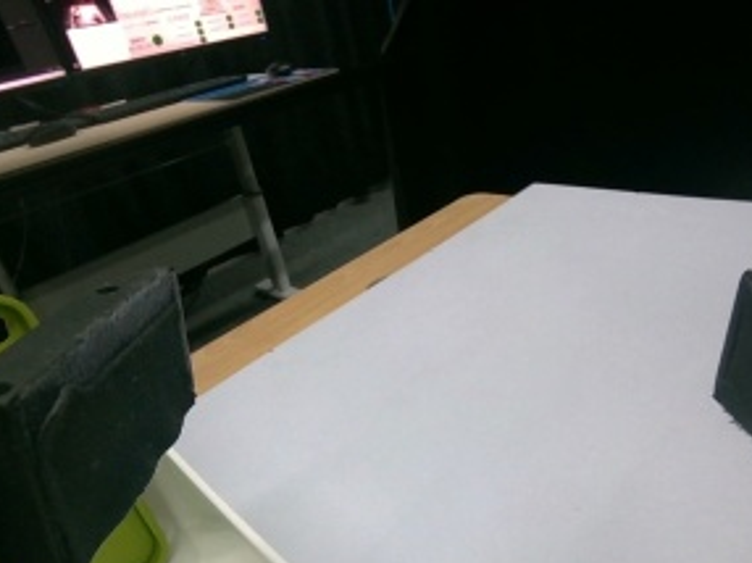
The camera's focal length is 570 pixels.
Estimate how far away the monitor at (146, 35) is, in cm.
154.5
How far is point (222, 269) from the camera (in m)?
2.342
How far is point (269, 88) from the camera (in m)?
1.356
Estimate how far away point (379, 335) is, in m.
0.451
